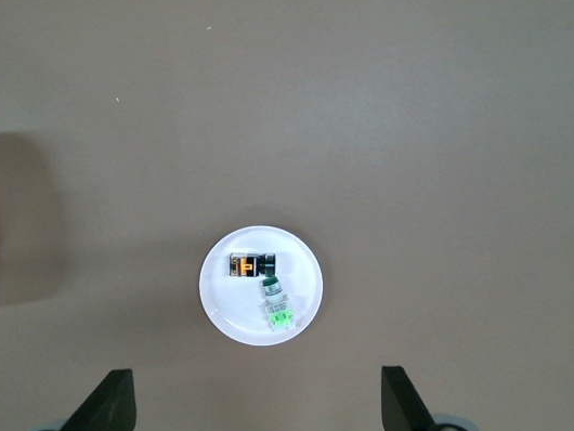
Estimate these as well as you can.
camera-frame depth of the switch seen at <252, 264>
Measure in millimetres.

Its depth is about 605 mm.

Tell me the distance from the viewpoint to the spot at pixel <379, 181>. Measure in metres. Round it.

The depth is 0.63 m.

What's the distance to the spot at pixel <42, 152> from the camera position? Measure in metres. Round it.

It's roughly 0.62 m from the lens.

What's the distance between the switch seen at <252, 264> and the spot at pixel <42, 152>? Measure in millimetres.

Close to 354 mm.

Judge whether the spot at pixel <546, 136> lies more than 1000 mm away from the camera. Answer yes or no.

no

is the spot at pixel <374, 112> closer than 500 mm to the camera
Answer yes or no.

no

